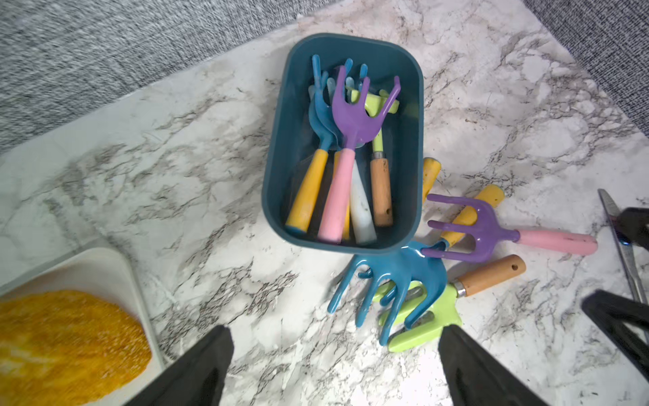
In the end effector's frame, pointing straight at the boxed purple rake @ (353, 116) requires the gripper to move up.
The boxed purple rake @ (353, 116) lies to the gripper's right.
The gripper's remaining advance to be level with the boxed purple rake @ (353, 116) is 0.210 metres.
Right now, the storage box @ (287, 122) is 0.222 metres from the gripper tips.
